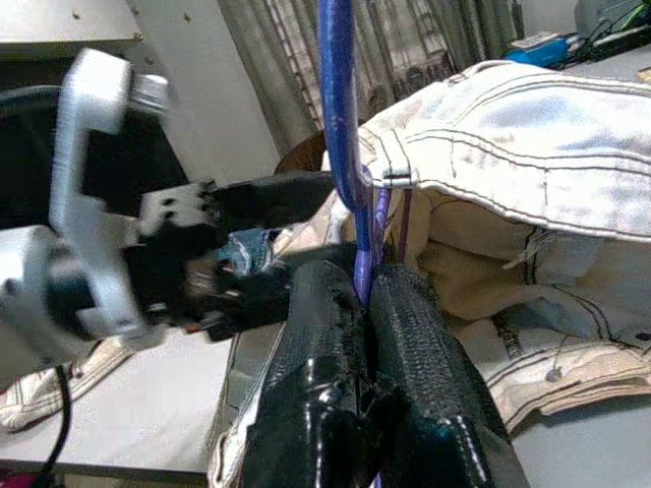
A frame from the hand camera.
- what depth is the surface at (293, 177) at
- approximately 21.5 cm
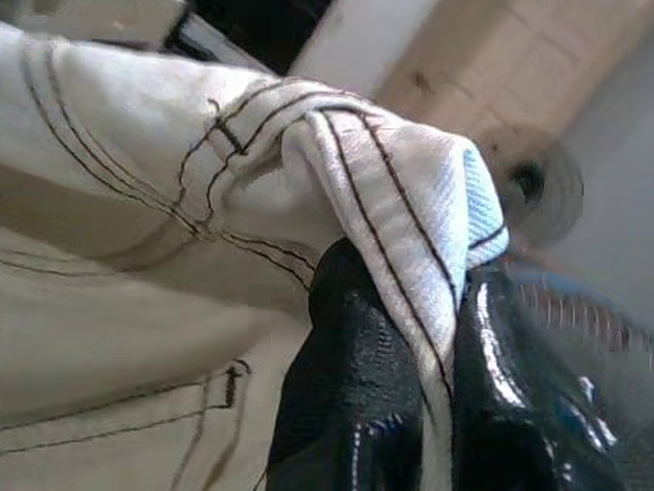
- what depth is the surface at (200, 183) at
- approximately 11.3 cm
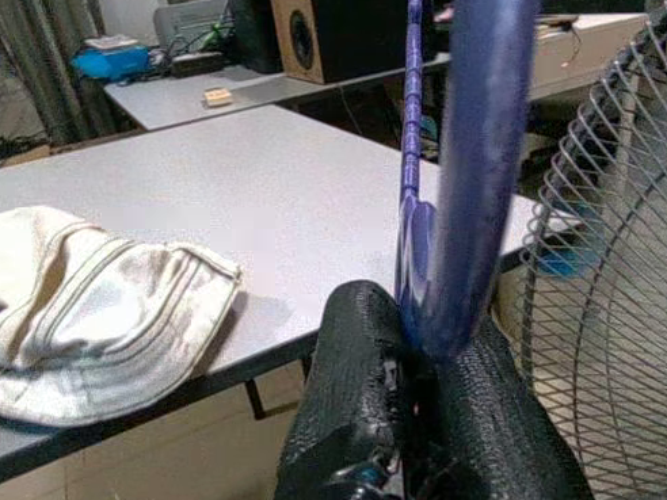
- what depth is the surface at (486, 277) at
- approximately 6.2 cm
